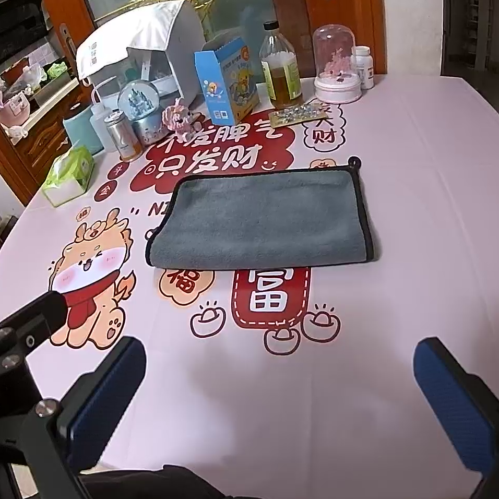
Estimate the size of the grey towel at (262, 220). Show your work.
Actual size ≈ 30.2 cm
Edges: (154, 233), (365, 209)
Size in the image = √((365 − 154)² + (233 − 209)²) = 212 px
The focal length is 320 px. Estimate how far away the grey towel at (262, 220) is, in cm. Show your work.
Depth = focal length × actual size / size in the image = 320 × 30.2 / 212 = 45.6 cm
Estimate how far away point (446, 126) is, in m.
0.54
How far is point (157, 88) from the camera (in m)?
0.66
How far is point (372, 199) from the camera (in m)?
0.45
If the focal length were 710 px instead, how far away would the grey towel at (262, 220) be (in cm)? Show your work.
Depth = focal length × actual size / size in the image = 710 × 30.2 / 212 = 101.1 cm
